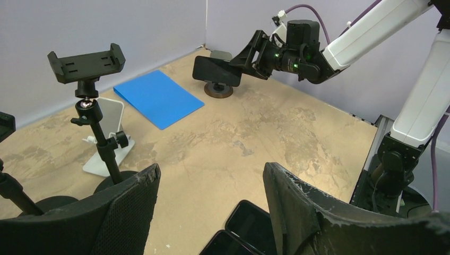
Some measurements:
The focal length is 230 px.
> Can you tell me the distance from the gripper's fingers to the phone stand at x=111, y=106?
About 39.5 cm straight-line.
